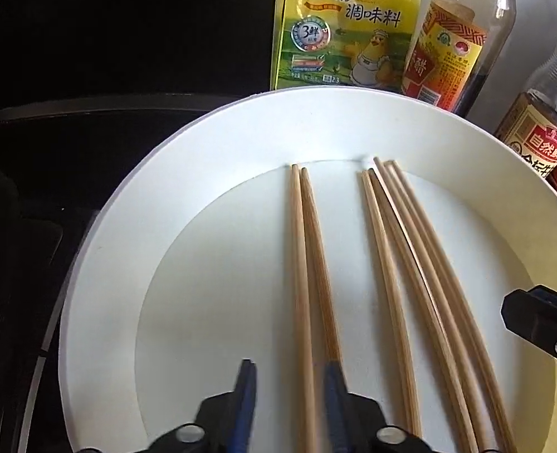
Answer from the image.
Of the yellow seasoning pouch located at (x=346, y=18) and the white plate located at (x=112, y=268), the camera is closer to the white plate.
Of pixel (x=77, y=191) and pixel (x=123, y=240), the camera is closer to pixel (x=123, y=240).
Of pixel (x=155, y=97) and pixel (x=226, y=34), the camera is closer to pixel (x=226, y=34).
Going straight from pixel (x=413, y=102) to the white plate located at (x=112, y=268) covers 7.9 inches.
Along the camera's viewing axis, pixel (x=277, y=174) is 8.9 inches out.
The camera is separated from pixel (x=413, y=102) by 8.0 inches.
